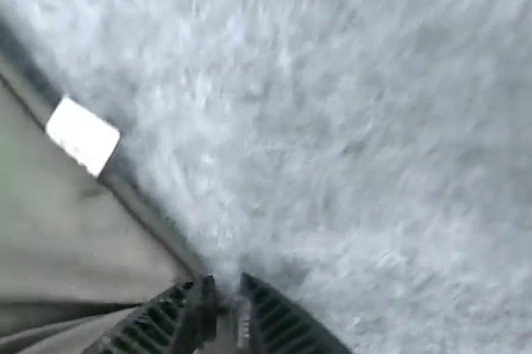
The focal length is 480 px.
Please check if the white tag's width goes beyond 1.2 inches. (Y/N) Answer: N
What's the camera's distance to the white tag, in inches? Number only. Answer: 5
